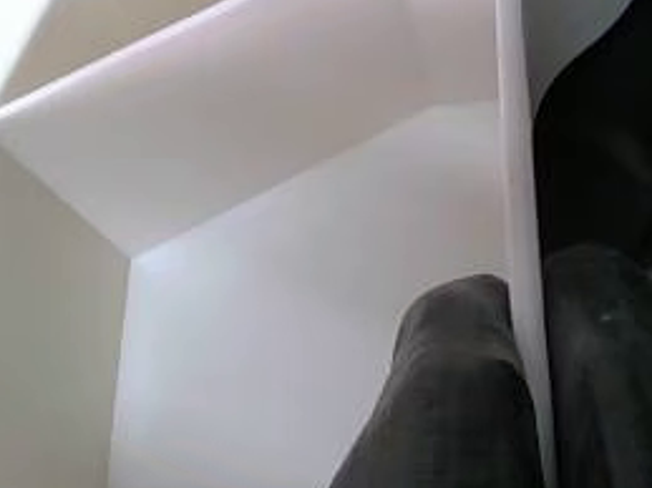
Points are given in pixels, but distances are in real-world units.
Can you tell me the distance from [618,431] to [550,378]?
1.1 cm

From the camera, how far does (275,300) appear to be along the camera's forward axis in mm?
132

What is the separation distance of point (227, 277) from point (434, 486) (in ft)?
0.26

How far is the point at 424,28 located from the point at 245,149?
0.03 metres

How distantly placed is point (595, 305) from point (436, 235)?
0.05m

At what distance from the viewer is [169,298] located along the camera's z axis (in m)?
0.14

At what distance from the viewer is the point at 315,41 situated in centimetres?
11.8

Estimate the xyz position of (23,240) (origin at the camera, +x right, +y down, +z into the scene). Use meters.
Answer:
(-0.034, 0.000, 0.123)

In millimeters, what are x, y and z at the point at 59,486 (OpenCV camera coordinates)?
(-30, 28, 121)

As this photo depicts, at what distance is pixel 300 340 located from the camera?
0.13 metres

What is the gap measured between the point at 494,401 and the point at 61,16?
91 mm

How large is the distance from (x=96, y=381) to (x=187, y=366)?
0.01 meters

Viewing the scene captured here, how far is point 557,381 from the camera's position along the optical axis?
7.4 cm

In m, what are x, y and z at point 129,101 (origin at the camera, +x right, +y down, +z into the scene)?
(-0.022, -0.016, 0.119)

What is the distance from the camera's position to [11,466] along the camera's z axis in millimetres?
114

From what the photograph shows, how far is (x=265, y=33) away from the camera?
115mm

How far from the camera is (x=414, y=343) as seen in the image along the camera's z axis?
3.00 inches

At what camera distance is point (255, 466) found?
0.12 metres
